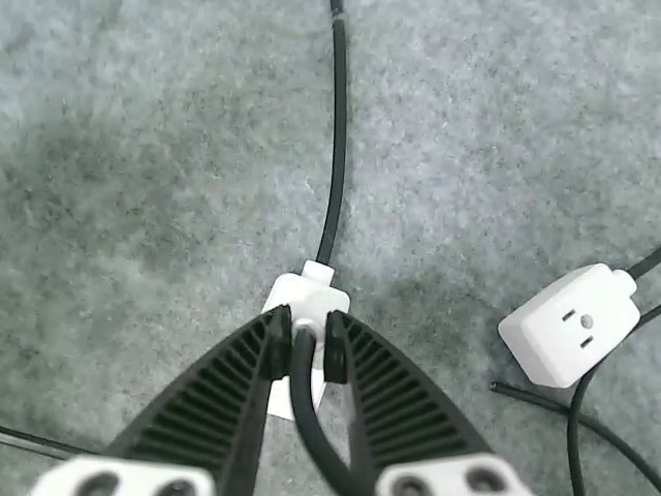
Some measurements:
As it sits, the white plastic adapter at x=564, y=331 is 23 mm tall.
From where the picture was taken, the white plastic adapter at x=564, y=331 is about 178 mm away.
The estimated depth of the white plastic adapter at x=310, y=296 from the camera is 165 mm.
